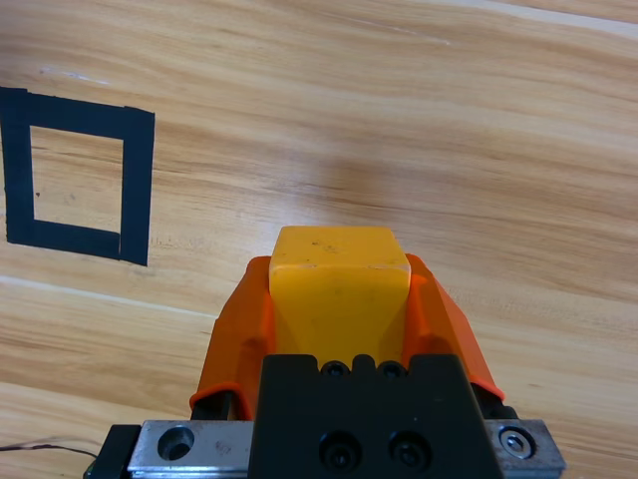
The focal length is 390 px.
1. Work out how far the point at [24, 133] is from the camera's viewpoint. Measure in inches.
Maybe 9.8 inches.
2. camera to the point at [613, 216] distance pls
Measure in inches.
The camera is 9.4 inches from the point at [613, 216].
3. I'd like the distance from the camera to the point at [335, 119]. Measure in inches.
Maybe 9.2 inches.
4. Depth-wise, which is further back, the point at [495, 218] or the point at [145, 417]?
I think the point at [145, 417].
